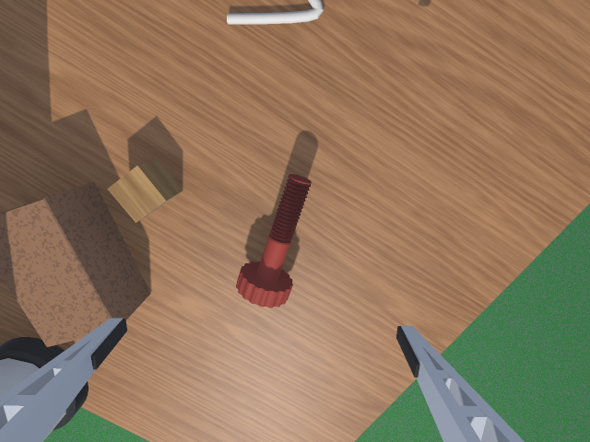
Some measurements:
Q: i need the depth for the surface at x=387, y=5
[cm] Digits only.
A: 19.4
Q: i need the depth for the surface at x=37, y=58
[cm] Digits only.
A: 21.7
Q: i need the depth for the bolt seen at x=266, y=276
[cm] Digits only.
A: 22.6
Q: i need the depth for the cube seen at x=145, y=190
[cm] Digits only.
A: 21.2
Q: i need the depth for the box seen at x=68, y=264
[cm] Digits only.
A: 21.0
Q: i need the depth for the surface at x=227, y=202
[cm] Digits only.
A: 24.0
